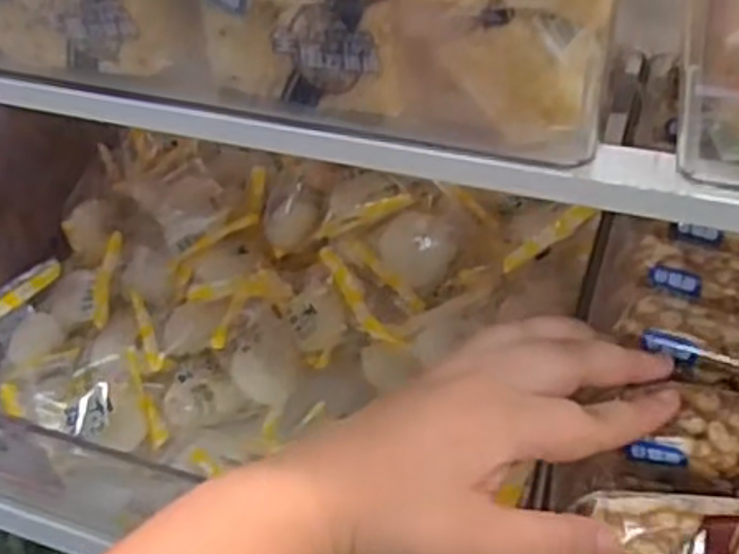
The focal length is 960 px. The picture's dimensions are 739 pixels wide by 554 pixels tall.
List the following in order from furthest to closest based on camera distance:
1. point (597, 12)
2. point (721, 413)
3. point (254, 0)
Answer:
point (721, 413), point (254, 0), point (597, 12)

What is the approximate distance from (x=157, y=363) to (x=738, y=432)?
0.304 m

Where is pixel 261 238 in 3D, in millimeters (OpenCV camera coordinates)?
(-63, -23, 558)

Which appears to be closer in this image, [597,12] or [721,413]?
[597,12]

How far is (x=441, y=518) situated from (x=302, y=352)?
23.3 centimetres

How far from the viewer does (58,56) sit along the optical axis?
1.123ft

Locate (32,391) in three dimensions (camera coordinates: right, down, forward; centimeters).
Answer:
(-18.3, 6.1, 52.2)

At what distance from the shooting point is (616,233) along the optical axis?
419 millimetres

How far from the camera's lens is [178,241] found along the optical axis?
1.818 ft

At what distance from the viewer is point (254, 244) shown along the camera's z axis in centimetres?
55.5

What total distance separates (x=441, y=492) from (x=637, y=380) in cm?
9.7

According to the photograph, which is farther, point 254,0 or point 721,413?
point 721,413

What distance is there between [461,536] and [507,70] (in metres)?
0.144

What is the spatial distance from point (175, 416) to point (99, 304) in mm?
83

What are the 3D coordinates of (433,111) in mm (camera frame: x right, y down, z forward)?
(20, -54, 309)

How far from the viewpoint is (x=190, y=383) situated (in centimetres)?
52.3

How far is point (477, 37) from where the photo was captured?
28.3cm

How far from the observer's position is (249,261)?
555 millimetres

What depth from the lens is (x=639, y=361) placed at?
363 mm

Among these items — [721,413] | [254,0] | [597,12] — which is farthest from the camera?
[721,413]

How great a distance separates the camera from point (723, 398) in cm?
36.0

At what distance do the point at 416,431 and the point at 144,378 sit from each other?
250 mm
